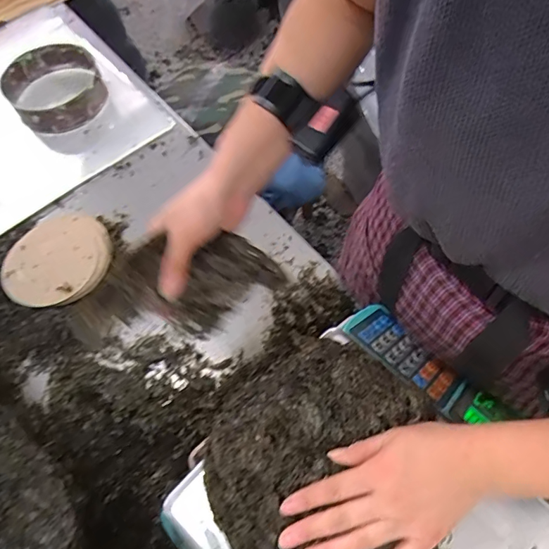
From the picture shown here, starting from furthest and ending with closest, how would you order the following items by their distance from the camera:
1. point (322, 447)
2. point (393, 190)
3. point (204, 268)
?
point (204, 268), point (322, 447), point (393, 190)

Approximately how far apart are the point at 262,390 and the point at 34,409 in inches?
14.58

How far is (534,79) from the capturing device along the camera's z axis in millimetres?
225

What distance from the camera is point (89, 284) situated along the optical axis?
26.61 inches

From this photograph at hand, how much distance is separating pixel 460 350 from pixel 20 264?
628 mm

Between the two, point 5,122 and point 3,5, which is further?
point 5,122

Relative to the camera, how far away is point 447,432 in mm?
353

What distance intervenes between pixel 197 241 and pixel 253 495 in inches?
8.88

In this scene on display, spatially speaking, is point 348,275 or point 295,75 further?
point 348,275

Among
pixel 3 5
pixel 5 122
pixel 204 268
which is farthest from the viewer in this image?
pixel 5 122

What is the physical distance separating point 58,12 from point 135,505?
1.063m

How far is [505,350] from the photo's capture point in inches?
14.68

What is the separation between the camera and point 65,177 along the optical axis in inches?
54.69

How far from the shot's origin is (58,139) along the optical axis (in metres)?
0.840

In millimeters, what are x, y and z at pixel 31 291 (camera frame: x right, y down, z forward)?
(-353, 25, 670)

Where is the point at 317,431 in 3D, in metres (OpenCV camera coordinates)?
(0.038, 0.140, 0.402)

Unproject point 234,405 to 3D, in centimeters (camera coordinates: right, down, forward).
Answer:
(-3.7, 12.1, 41.8)

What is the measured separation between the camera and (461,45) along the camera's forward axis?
0.790ft

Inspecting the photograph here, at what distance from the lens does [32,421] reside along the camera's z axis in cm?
59.9

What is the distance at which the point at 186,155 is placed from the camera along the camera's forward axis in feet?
2.710

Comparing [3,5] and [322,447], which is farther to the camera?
[3,5]

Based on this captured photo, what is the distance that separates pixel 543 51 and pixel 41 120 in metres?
0.828

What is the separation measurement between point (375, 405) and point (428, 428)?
0.169 feet
